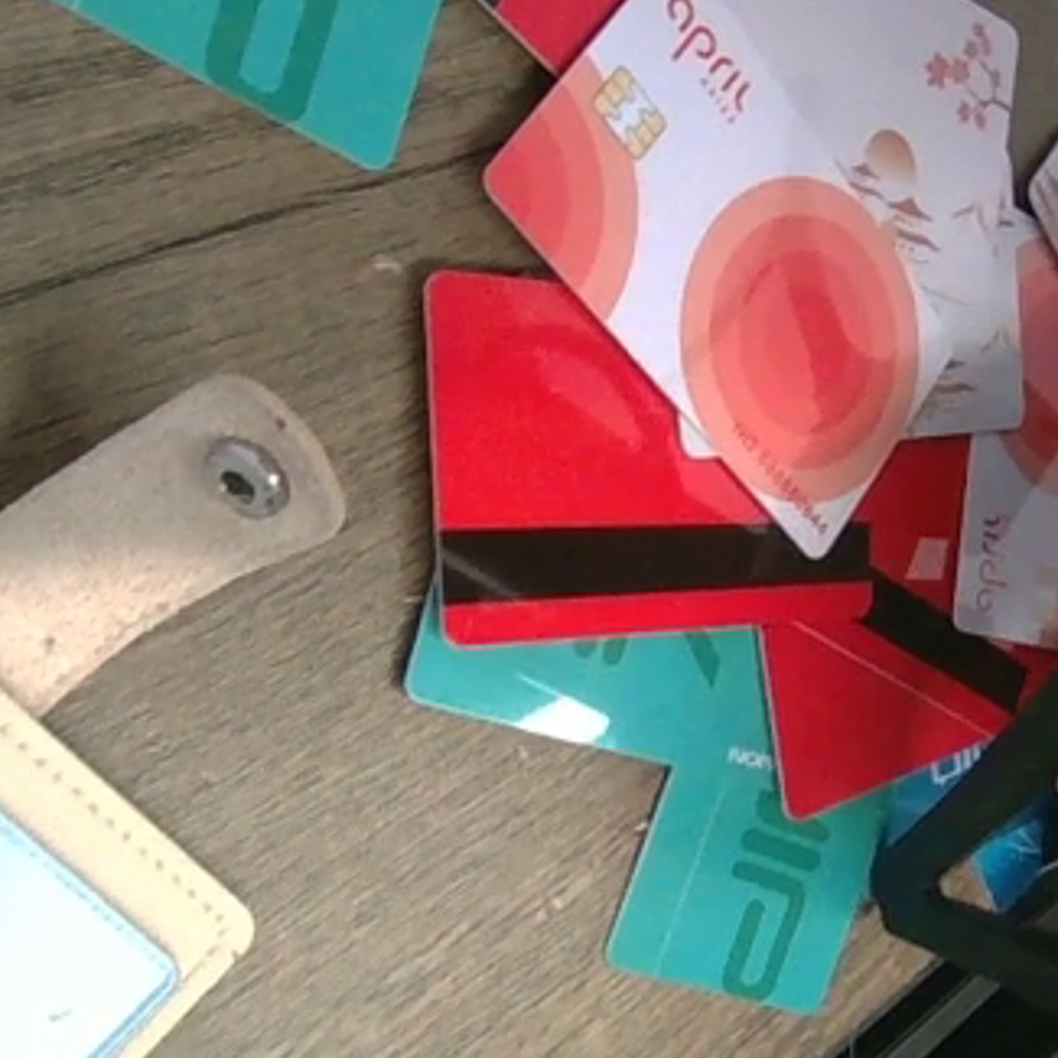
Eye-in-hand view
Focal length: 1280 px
Q1. From the camera's angle, does the white VIP card at 675,183 head right if it's pushed at the teal card at 304,14?
A1. no

Q2. A hand sweeping in sideways from the left side of the frame would come level with which one first, the teal card at 304,14 or the white VIP card at 675,183?
A2. the teal card

